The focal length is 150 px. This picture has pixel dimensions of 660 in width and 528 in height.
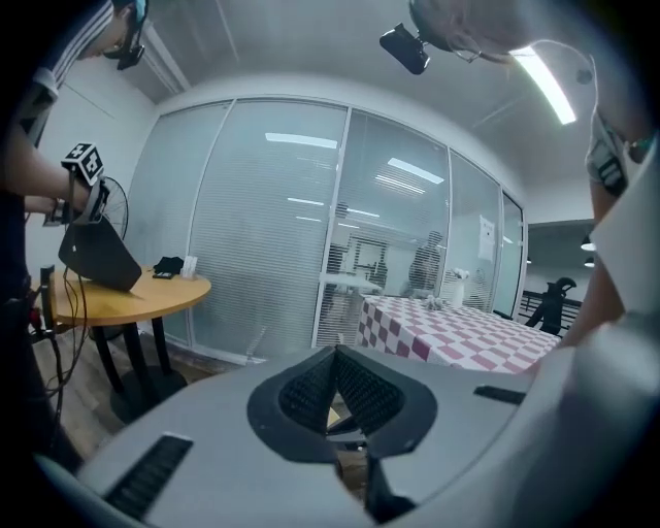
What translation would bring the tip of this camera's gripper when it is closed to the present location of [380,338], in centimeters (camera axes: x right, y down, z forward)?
(23.0, 31.1, 60.2)

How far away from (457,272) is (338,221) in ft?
3.391

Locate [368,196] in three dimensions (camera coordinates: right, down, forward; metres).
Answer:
(0.282, -0.532, 1.124)

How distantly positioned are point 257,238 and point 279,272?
29.4cm

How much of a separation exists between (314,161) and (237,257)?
91.4cm

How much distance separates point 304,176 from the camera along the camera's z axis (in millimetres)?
1049

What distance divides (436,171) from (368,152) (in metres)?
0.703

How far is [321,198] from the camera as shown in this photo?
1076mm

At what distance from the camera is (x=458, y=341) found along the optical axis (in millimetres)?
447

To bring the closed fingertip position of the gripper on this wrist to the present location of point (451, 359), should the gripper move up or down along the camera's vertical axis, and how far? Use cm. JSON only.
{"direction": "down", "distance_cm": 21.3}

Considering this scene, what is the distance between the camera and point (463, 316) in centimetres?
78.1

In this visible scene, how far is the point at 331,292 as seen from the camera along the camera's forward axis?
1.139m

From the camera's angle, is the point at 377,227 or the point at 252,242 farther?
the point at 377,227

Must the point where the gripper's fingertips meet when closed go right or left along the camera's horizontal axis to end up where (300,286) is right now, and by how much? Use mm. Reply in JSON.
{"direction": "left", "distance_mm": 234}

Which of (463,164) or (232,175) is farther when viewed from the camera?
(463,164)

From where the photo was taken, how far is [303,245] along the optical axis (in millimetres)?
1085

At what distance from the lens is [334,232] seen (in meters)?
1.111

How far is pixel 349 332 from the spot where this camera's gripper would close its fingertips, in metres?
1.186

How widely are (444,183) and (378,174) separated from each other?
0.719 m

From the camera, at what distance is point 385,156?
111.9 cm

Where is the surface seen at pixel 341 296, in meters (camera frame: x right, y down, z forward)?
(0.074, 0.235, 1.153)

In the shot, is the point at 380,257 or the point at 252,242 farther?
the point at 380,257

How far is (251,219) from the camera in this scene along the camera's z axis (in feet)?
3.353

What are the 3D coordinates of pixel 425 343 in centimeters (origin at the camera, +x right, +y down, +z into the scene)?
(30.9, 26.1, 43.9)

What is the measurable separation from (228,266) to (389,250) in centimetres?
122.8
